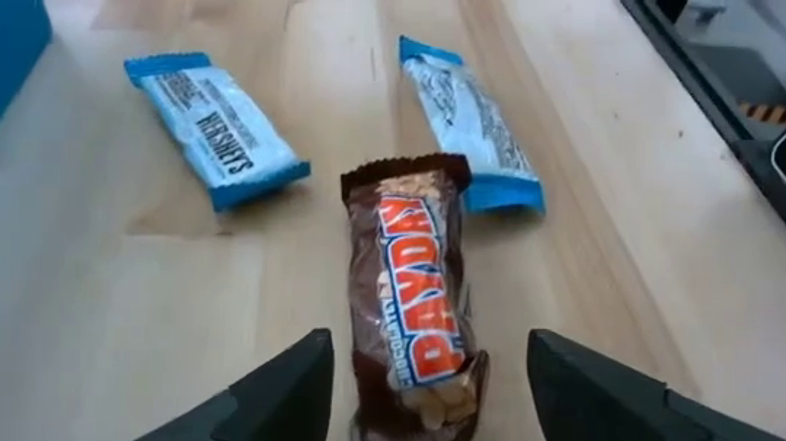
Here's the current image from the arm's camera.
the dark brown bar at <412, 315> depth (from camera) (centimetres) = 10.8
the dark brown bar at <412, 315> vert. offset from the gripper axis, wrist cam (centimetres; count down as positive) = -0.8
the dark brown bar at <412, 315> offset from gripper (L/R) (centimetres; count left as positive) = +0.5
